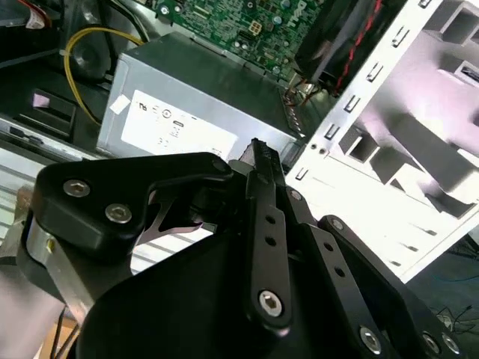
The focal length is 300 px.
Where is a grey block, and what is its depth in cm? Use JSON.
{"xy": [454, 173], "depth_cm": 25.3}
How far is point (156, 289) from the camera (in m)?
0.065
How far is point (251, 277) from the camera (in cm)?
7.0
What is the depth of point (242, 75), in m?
0.296
